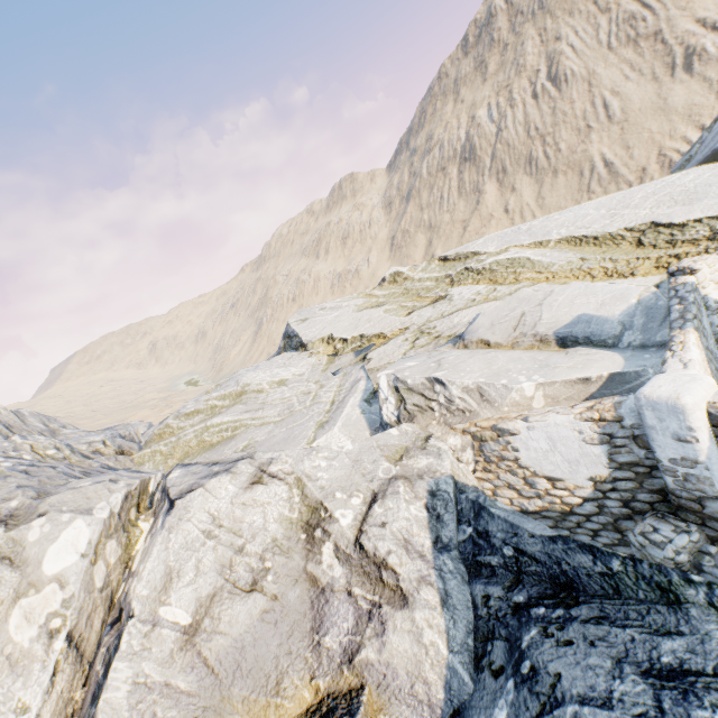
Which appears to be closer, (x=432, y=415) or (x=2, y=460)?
(x=432, y=415)

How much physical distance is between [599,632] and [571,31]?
6970 centimetres

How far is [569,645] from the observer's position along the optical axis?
393cm

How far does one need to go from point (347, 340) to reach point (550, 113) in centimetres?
5086

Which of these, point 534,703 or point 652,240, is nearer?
point 534,703

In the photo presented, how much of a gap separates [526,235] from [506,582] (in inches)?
562

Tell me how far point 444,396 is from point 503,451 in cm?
150

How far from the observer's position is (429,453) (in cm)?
677

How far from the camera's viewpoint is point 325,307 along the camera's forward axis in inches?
684

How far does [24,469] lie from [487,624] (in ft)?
32.2

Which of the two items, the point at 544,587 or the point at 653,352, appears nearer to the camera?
the point at 544,587

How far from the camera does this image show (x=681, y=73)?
119 ft

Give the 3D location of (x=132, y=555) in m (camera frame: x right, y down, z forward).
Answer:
(-4.35, 3.79, 6.90)

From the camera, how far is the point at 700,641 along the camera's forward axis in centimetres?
357

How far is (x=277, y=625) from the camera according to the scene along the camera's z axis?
203 inches

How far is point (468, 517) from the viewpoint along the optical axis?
5738 mm

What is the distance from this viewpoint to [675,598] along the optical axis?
3.92 metres

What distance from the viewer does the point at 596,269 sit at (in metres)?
13.0

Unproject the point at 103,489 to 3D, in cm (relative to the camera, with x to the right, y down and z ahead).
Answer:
(-472, 242, 664)

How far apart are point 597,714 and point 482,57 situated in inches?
3456

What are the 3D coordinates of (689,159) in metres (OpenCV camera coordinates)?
(19.00, -11.45, 20.64)

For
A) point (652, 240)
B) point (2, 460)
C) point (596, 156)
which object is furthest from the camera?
point (596, 156)

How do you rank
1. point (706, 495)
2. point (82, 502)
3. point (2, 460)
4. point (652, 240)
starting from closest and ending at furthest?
1. point (706, 495)
2. point (82, 502)
3. point (2, 460)
4. point (652, 240)
